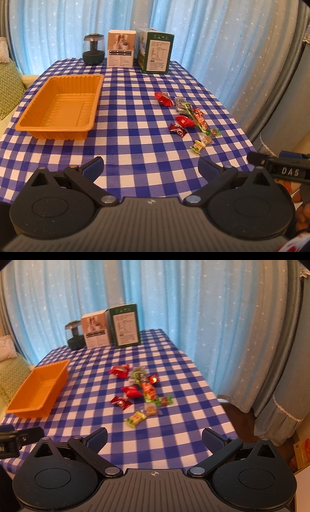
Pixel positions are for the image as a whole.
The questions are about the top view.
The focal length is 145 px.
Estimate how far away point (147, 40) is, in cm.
55.1
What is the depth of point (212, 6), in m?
0.648
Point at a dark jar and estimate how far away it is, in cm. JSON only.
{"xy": [93, 49], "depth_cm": 65.5}
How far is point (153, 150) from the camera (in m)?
0.341
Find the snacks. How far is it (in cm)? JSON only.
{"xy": [189, 121], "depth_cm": 39.7}
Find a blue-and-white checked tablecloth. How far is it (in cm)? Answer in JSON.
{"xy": [136, 124], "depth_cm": 40.2}
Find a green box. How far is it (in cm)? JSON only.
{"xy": [157, 53], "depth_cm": 60.3}
